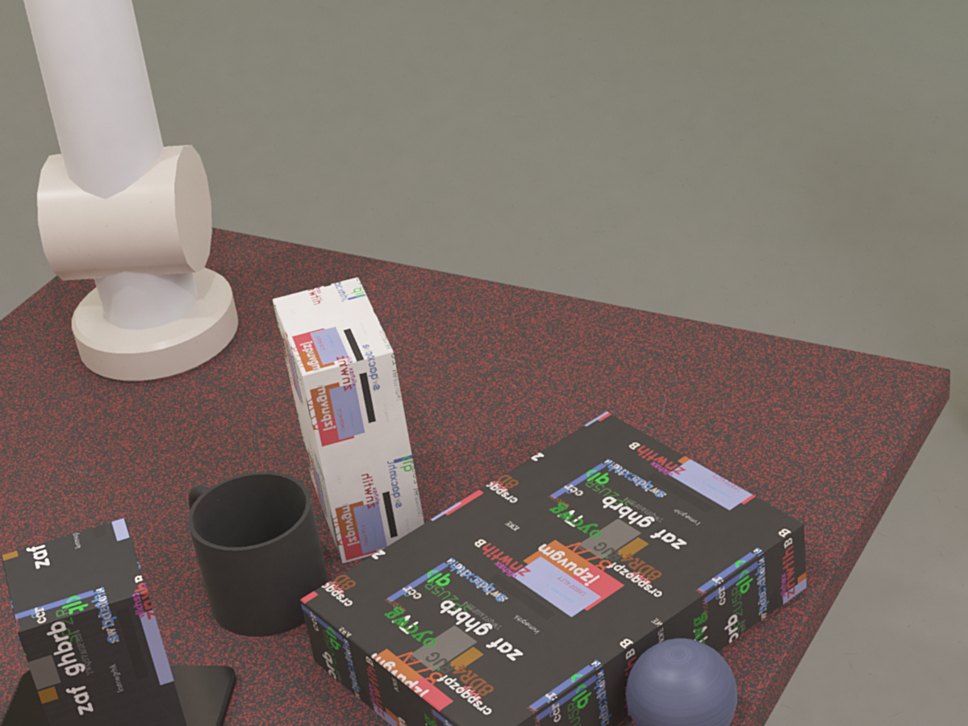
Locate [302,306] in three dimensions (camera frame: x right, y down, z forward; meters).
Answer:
(-0.126, -0.039, 1.311)

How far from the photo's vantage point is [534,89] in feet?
11.565

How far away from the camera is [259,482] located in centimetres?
130.6

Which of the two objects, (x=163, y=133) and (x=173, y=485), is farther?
(x=163, y=133)

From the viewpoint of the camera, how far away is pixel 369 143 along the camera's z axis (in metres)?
3.428

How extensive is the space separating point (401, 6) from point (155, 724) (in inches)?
118.77

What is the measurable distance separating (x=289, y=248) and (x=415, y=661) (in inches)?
24.90

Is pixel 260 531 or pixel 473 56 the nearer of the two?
pixel 260 531

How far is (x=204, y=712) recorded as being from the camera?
1.213 metres

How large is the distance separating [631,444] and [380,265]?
424 millimetres

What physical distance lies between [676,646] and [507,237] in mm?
2001

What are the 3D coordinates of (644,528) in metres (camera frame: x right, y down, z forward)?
(0.105, 0.108, 1.236)

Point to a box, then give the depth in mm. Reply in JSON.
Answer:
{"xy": [555, 586], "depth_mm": 1200}

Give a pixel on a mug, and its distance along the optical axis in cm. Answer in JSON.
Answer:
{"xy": [263, 571], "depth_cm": 124.7}

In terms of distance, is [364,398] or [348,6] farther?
[348,6]

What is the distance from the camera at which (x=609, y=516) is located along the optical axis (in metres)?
1.251

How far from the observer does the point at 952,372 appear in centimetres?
264.0

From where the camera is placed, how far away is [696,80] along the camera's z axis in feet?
11.406

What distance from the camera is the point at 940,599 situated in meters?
2.266
